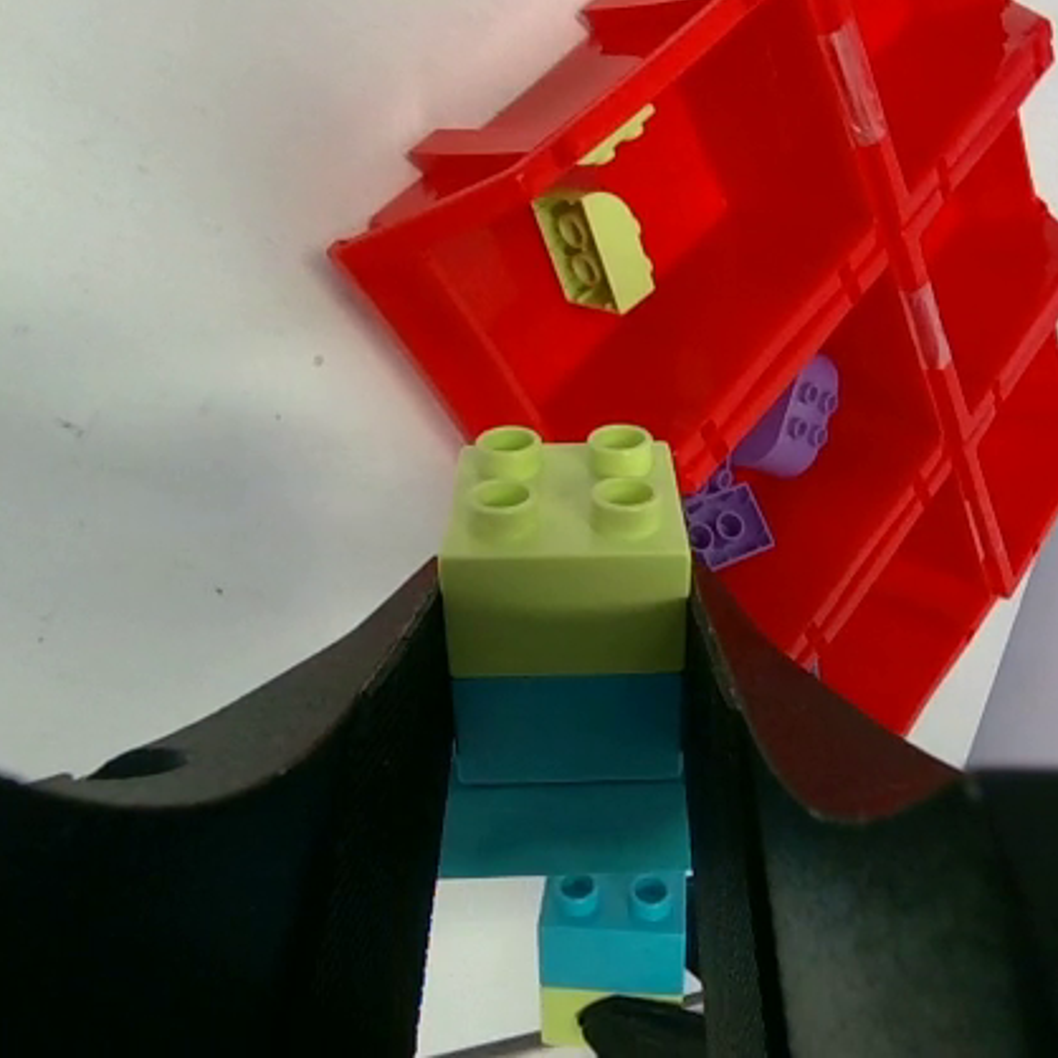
[request] Does the small pale yellow-green brick seen at (568, 563) have a width smaller than 1.3 centimeters? (Y/N)
[reply] N
[request] Which way along the image's horizontal axis does the purple lego seen at (785, 439) need to go to meet the small pale yellow-green brick seen at (568, 563)? Reply with left or right.
[reply] left
[request] Camera-relative depth: does the purple lego seen at (785, 439) move closer or farther to get to the small pale yellow-green brick seen at (568, 563)?
[reply] closer
